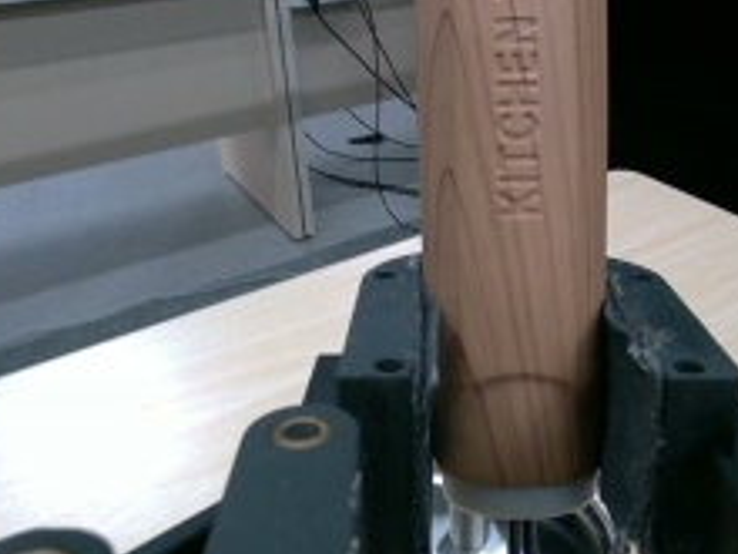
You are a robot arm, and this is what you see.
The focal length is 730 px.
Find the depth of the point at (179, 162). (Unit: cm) 273.5
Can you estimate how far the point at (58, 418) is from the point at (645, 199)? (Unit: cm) 51.9
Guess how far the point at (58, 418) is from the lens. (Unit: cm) 46.5
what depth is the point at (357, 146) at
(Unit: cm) 276.8
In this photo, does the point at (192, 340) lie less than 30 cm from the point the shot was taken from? no
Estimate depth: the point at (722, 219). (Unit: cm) 63.1
